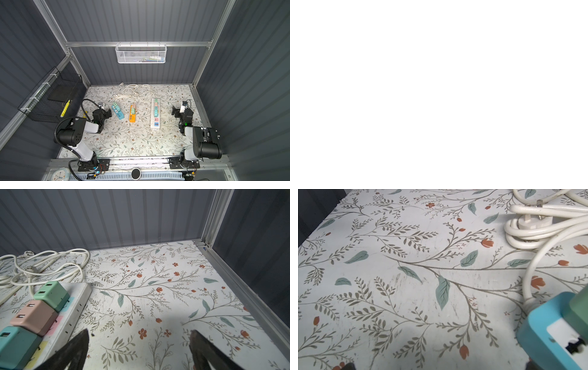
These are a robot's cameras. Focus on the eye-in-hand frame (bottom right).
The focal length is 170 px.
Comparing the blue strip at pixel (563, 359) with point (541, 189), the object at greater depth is point (541, 189).
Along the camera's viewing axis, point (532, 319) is 12.5 cm out.
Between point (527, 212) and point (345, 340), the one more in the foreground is point (345, 340).
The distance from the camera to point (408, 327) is 16.3 cm.
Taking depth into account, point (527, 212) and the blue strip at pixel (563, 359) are 14.2 cm apart.
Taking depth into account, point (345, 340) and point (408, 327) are 6.2 cm apart.
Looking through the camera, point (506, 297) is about 17.2 cm away.
